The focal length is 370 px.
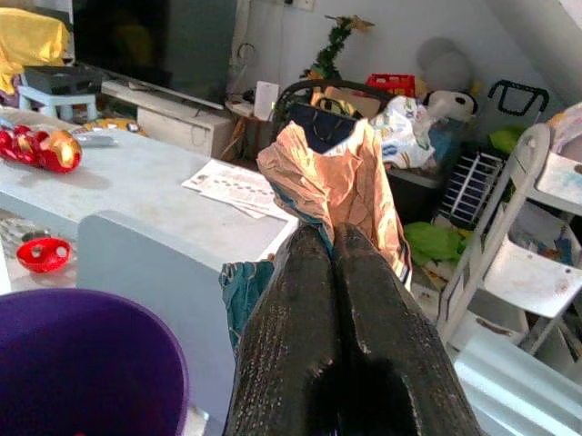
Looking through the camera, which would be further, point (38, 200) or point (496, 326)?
point (496, 326)

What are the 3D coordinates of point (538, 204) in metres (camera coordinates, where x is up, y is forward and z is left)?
(0.028, 1.151, -0.777)

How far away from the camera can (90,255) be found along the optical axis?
1.640 feet

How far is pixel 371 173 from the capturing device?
120 millimetres

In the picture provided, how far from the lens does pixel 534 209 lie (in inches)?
45.09

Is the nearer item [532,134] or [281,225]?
[281,225]

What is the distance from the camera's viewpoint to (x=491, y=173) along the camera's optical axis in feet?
5.290

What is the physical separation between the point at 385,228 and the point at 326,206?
2.2 cm

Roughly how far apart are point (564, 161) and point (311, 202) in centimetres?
103.6

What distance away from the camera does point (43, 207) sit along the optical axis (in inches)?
30.09

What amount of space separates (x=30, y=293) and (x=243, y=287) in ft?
1.323

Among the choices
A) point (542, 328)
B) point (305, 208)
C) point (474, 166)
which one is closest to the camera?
point (305, 208)

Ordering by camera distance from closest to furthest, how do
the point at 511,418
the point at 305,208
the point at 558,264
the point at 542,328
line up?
1. the point at 305,208
2. the point at 511,418
3. the point at 558,264
4. the point at 542,328

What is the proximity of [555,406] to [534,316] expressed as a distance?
36.1cm

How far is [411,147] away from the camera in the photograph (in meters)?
1.154

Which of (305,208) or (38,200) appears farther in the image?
(38,200)

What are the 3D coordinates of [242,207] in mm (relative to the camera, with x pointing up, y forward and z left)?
(15, 923, 121)

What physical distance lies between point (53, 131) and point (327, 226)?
98.7 cm

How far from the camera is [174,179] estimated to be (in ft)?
3.195

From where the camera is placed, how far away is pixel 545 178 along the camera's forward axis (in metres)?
0.918

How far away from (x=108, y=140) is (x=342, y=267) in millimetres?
1168

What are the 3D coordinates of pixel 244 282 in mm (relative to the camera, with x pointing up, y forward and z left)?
(-20, 111, 14)

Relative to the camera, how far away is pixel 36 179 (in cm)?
84.9
